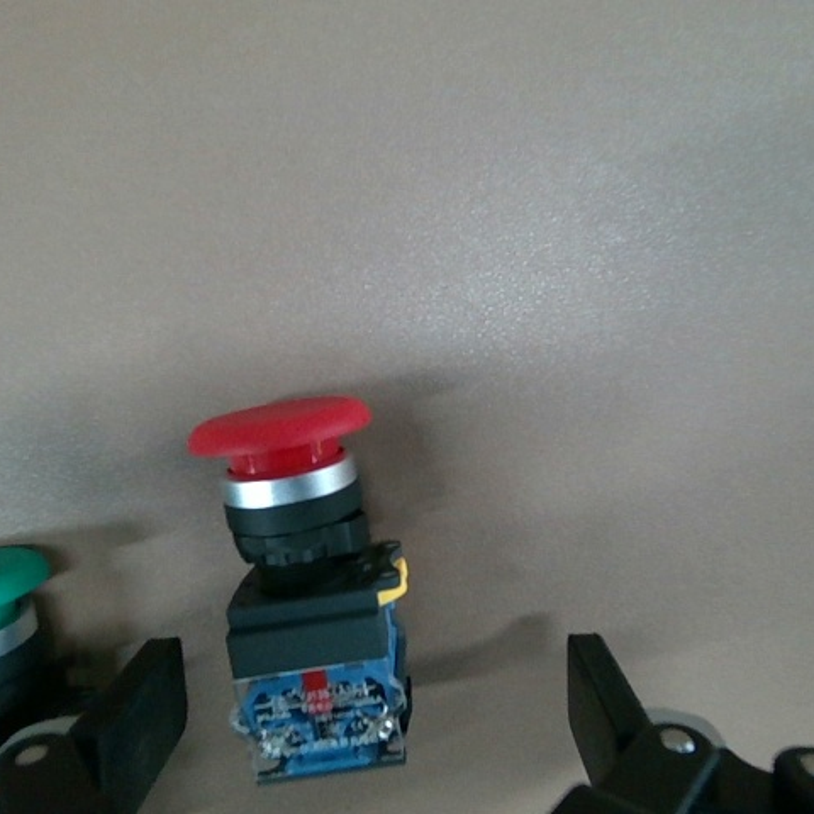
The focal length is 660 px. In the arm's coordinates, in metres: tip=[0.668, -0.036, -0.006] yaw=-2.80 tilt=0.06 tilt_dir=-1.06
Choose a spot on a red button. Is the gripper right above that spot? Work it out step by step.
Red button: pixel (282, 440)
Spot straight below the gripper: (376, 648)
Offset right in the image ≈ -0.017 m
Offset up in the image ≈ 0.055 m
Image right, in the arm's axes = (cos(yaw), sin(yaw)) = (cos(-2.80), sin(-2.80)) = (-0.942, -0.335)
Image up, in the arm's axes = (-sin(yaw), cos(yaw)) = (0.335, -0.942)
Move = offset right * image right + offset up * image up = -0.017 * (-0.942, -0.335) + 0.055 * (0.335, -0.942) = (0.034, -0.046) m
New position = tip + move = (0.668, -0.036) + (0.034, -0.046) = (0.702, -0.082) m
Distance to move = sqrt(0.034^2 + (-0.046)^2) = 0.057 m
Lined up (within 0.02 m)? 0.057 >= 0.02, so no
